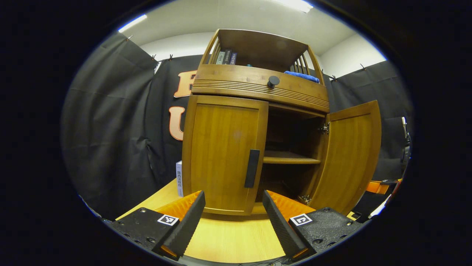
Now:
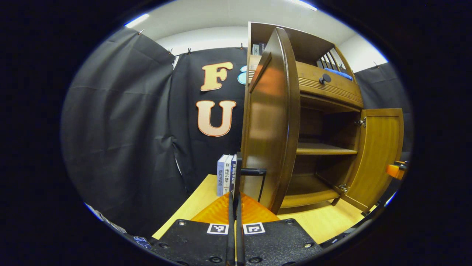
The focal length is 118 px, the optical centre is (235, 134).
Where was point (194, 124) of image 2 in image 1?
[166, 128]
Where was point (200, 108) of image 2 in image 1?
[172, 113]
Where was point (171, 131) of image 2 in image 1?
[146, 134]
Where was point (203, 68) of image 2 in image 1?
[179, 74]
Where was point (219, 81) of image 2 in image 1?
[190, 88]
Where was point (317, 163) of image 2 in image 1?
[284, 171]
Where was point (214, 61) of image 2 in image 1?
[190, 68]
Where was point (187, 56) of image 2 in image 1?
[168, 62]
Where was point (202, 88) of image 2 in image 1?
[175, 95]
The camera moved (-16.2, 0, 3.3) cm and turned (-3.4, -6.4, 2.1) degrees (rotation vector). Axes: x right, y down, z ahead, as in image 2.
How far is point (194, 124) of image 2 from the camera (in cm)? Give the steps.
Same point in image 1: (166, 128)
Lens distortion: too large to triangulate
Depth by eye ≈ 95.0 cm
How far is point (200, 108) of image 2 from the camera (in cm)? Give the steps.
Same point in image 1: (172, 113)
Lens distortion: too large to triangulate
Depth by eye ≈ 91.3 cm
